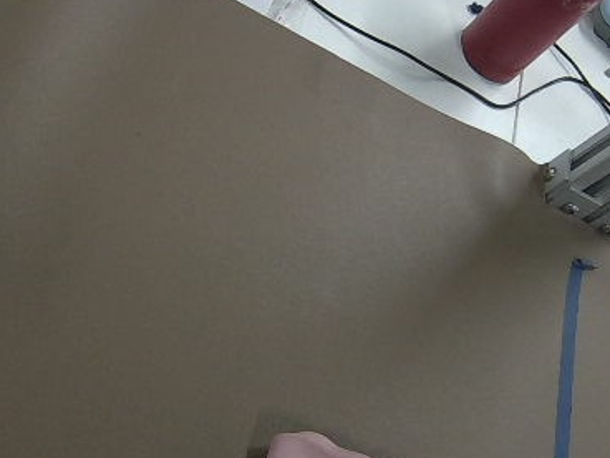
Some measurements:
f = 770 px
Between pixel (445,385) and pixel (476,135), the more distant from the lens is pixel (476,135).
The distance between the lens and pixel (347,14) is 0.649 metres.
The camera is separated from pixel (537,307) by 0.460 metres.
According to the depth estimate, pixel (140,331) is 0.352 metres from the camera.
